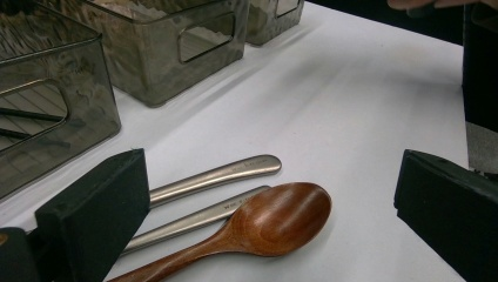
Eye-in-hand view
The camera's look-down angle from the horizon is 44 degrees.
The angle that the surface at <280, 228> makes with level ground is 19 degrees.
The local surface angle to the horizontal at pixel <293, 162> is 0 degrees.
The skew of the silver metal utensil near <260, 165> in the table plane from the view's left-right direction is 24 degrees.
